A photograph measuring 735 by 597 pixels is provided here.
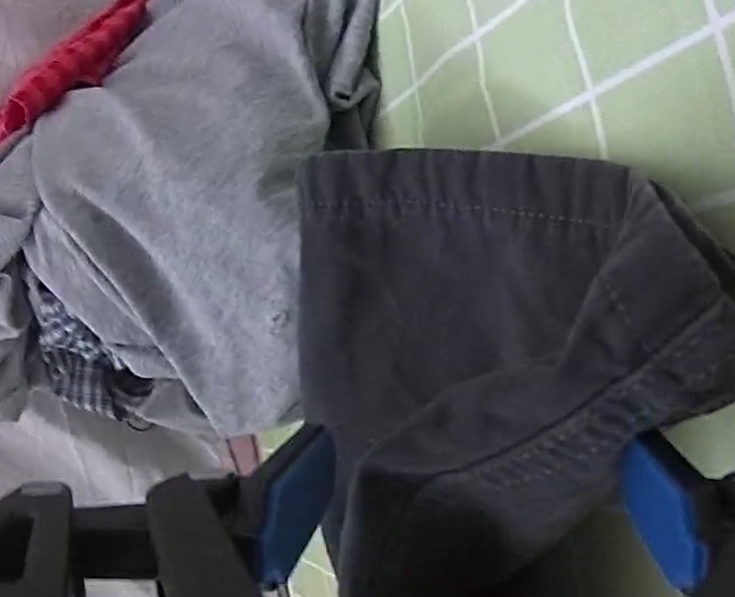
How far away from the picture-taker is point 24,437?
1.786ft

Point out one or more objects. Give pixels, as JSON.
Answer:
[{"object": "dark garment", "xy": [467, 279]}]

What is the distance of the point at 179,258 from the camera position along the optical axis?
1.023ft

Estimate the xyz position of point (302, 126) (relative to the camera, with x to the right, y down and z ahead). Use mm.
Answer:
(-26, -67, 298)

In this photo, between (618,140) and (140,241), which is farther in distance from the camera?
(140,241)

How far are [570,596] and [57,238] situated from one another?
26.1 centimetres

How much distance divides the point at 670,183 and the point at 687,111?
0.02m

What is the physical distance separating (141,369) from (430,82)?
0.20 m

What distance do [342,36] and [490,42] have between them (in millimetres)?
95

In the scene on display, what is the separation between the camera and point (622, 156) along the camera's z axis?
184 mm

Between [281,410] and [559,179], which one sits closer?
[559,179]

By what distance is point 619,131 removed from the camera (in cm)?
18.4

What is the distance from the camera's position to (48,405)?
54.9 centimetres

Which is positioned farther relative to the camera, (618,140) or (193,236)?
(193,236)

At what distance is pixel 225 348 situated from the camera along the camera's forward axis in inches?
12.71

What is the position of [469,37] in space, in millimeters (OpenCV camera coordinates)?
(32, -85, 241)

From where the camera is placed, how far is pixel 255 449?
1.897ft

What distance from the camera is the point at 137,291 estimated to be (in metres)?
0.33
